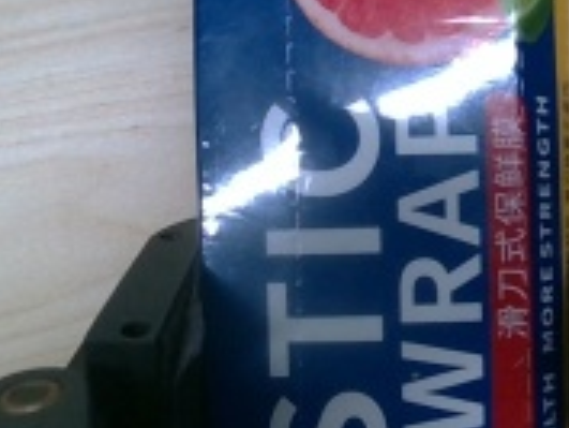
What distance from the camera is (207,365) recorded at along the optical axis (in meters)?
0.085

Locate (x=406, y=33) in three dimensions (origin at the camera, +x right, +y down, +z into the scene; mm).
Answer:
(15, -22, 84)

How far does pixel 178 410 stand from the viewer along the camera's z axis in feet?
0.245

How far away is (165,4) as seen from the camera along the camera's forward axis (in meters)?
0.173

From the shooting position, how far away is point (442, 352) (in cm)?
8.2

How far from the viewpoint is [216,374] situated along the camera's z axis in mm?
85

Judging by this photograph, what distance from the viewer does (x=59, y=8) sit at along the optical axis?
172 millimetres

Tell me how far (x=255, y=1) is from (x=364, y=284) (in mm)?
37

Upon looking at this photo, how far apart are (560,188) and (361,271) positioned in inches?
1.03

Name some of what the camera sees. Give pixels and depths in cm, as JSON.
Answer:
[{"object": "blue plastic-wrap box", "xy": [377, 239], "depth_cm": 8.3}]

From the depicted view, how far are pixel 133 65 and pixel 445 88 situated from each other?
108 millimetres

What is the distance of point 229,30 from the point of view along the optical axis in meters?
0.086

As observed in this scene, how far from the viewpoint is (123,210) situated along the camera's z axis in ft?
0.573

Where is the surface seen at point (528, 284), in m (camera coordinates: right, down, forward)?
(0.029, 0.009, 0.082)

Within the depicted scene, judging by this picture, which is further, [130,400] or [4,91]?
[4,91]

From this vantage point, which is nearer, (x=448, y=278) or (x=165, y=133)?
(x=448, y=278)
